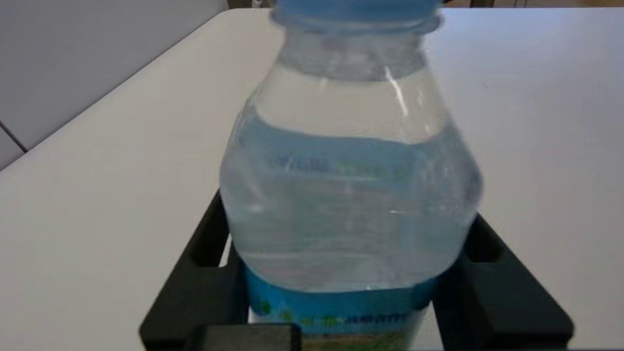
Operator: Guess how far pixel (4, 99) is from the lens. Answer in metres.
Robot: 0.312 m
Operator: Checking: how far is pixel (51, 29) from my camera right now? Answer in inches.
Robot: 13.2 in
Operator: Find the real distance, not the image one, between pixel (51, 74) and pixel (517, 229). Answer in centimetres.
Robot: 44.2 cm
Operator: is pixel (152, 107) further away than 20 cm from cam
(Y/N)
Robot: Y
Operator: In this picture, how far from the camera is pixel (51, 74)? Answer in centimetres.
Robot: 34.6 cm
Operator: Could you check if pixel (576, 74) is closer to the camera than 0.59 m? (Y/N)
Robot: Y
